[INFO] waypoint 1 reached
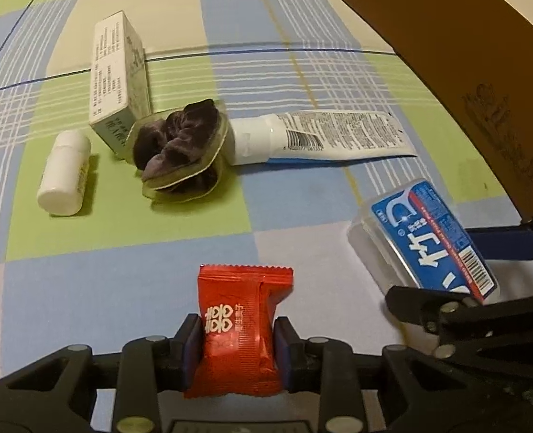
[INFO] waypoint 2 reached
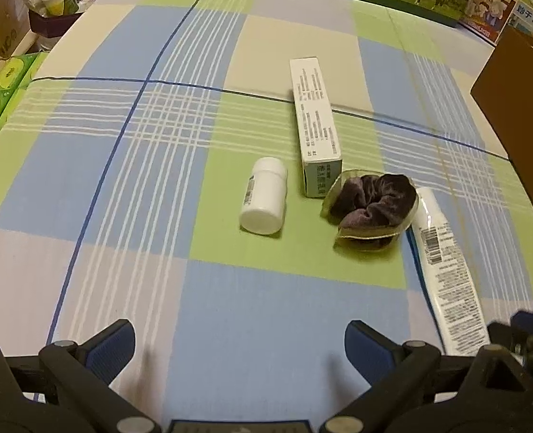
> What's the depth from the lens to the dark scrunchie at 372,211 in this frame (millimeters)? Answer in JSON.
{"estimate_mm": 210}
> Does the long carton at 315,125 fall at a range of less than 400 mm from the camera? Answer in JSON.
{"estimate": true}
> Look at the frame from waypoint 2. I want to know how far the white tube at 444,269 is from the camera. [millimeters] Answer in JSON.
{"estimate_mm": 227}
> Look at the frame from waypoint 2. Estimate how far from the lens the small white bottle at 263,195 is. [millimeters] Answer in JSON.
{"estimate_mm": 219}
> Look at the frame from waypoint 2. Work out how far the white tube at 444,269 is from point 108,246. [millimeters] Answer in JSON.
{"estimate_mm": 226}
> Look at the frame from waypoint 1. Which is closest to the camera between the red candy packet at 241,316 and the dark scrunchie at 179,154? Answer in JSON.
{"estimate": "red candy packet"}
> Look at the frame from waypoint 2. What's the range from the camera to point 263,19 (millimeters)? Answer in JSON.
{"estimate_mm": 400}
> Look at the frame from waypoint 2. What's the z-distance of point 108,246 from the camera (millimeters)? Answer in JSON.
{"estimate_mm": 209}
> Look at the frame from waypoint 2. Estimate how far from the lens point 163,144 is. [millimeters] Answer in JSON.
{"estimate_mm": 263}
